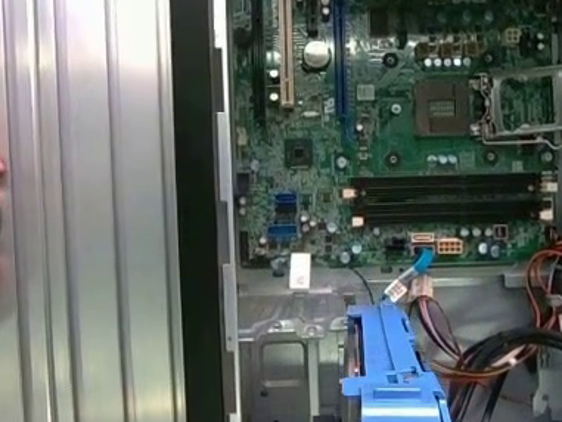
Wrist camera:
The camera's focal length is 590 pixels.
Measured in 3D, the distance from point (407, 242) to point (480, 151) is 9 centimeters.
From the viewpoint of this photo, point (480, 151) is 43 centimeters away.
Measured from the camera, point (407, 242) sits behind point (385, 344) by 25 centimeters.
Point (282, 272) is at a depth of 45 centimeters.
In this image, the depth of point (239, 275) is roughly 46 centimeters.
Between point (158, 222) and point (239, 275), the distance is 8 centimeters.
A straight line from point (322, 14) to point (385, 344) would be 32 centimeters long.
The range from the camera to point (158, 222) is 47 centimeters.
